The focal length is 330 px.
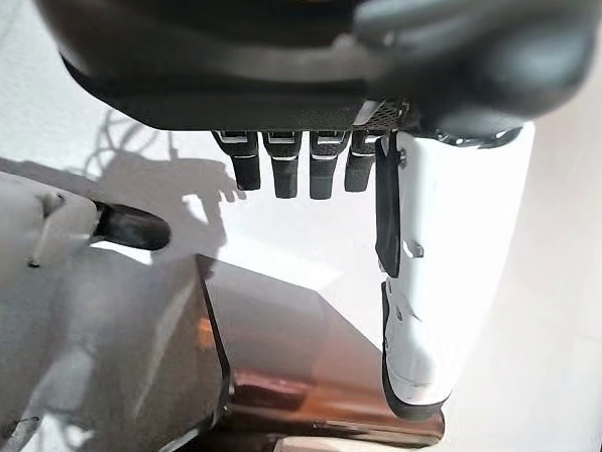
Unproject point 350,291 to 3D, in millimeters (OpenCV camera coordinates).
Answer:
(120, 158, 808)

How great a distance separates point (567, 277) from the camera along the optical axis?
4.118ft

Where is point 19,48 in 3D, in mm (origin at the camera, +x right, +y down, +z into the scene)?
(-441, -278, 518)

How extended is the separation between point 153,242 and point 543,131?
1308 millimetres

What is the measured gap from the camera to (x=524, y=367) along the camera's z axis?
1.147 metres

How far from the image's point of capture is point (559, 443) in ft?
4.140

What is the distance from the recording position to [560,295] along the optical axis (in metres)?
1.234

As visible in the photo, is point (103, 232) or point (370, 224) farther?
point (370, 224)

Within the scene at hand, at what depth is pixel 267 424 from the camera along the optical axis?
0.277 m

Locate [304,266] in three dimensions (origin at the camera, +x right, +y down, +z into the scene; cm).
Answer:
(0.6, 9.2, 75.0)

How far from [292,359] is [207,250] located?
0.359 metres

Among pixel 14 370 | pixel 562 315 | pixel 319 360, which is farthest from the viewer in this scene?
pixel 562 315

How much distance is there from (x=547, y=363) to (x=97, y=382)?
1.412 meters

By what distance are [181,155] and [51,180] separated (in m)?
0.204

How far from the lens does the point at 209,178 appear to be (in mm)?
651

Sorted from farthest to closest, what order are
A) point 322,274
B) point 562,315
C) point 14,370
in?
1. point 562,315
2. point 322,274
3. point 14,370

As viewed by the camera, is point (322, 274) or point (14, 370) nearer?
point (14, 370)

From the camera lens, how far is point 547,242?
3.893 ft

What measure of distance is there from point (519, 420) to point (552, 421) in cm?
21.5

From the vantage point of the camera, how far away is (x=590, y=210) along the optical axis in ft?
4.344

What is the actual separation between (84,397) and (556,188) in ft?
4.966

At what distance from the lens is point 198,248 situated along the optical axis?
25.44 inches
